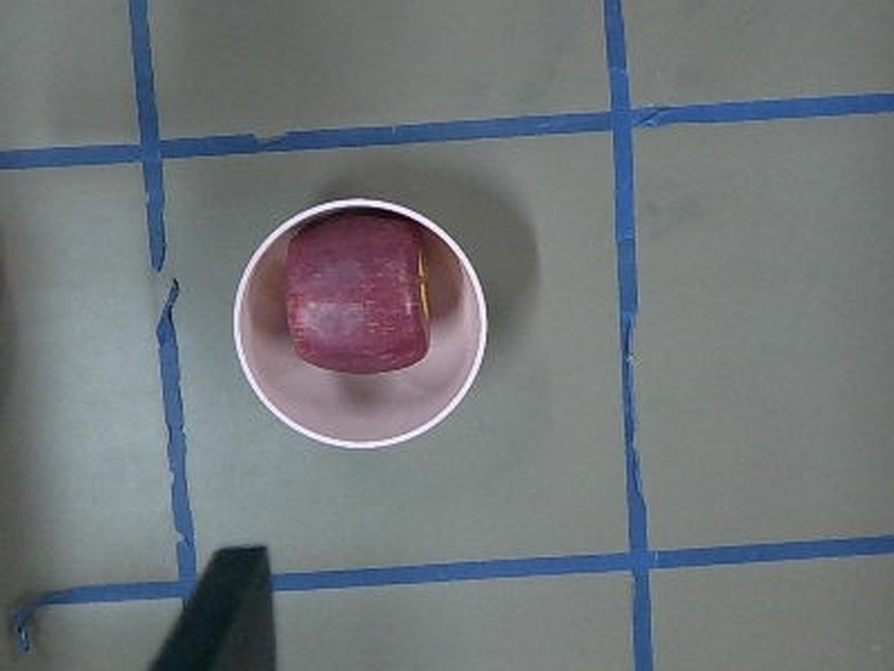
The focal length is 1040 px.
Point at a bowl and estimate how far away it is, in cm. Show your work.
Pixel: (333, 406)
Edge pixels: (235, 323), (487, 323)
Apparent size = 487 − 235 = 252 px
True size ≈ 11.9 cm
Distance from the camera = focal length × true size / apparent size = 1040 × 11.9 / 252 = 49.1 cm
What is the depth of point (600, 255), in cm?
54.0
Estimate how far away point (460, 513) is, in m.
0.55
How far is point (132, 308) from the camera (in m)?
0.54
